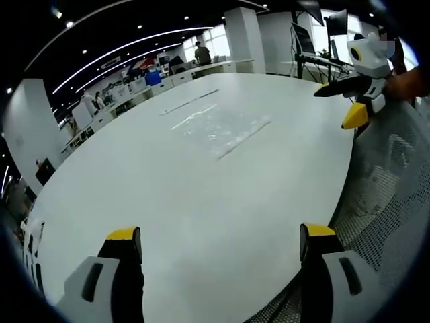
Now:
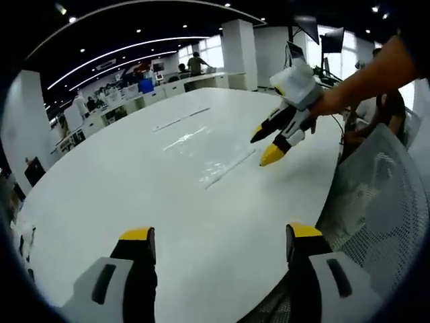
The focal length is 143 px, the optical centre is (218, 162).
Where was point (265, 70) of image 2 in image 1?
[273, 56]
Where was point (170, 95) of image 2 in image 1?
[178, 84]
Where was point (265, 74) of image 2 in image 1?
[273, 59]
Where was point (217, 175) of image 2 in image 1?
[229, 147]
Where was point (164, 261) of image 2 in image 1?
[169, 243]
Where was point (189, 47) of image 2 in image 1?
[194, 38]
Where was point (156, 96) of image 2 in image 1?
[165, 87]
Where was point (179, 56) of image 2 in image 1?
[184, 48]
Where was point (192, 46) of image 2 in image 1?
[196, 37]
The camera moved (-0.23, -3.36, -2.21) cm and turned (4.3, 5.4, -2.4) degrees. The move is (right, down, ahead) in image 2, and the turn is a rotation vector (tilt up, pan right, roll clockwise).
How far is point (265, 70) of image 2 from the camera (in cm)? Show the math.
Match in image 1: (273, 56)
Lens distortion: too large to triangulate
Estimated depth: about 361.5 cm
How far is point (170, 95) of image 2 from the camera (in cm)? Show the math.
Match in image 1: (178, 84)
Lens distortion: too large to triangulate
Estimated depth: about 228.8 cm
